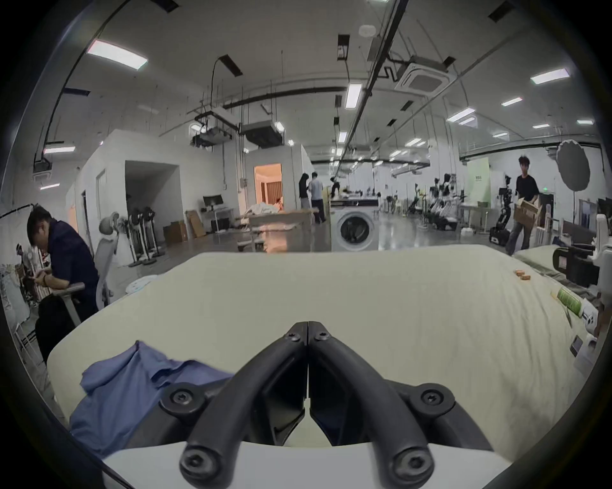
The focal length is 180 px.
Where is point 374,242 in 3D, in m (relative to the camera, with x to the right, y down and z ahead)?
(0.822, -0.025, 2.104)

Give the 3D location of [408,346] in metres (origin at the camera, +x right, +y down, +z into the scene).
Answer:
(0.219, 0.219, 0.308)

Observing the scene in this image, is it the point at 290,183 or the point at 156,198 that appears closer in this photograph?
the point at 156,198

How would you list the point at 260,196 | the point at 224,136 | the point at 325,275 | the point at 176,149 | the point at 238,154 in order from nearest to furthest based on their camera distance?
the point at 325,275, the point at 176,149, the point at 224,136, the point at 238,154, the point at 260,196

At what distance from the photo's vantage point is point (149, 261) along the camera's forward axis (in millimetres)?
2733

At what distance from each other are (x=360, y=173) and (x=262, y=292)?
26.090ft

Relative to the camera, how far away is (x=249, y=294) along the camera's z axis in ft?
1.899

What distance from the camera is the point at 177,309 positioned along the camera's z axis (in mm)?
460

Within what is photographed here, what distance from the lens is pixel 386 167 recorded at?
7.039 metres

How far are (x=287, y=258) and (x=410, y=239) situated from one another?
3426mm

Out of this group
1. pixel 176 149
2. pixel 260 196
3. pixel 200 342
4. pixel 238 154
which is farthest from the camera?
pixel 260 196

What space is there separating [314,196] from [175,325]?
530.4 centimetres

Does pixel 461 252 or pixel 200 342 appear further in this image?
pixel 461 252

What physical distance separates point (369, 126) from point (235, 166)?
255.89 inches

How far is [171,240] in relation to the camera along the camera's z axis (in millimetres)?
4555

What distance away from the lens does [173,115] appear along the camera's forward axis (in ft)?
16.011

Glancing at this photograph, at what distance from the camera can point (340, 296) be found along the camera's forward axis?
0.541 m

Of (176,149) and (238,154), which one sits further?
(238,154)

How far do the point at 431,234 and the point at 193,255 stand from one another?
531.3 cm

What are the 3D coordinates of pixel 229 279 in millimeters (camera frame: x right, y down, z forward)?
(-317, 145, 697)

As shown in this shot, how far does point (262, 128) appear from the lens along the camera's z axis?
493.3cm

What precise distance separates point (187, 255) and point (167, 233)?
2.336 meters

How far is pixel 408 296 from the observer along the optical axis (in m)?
0.492
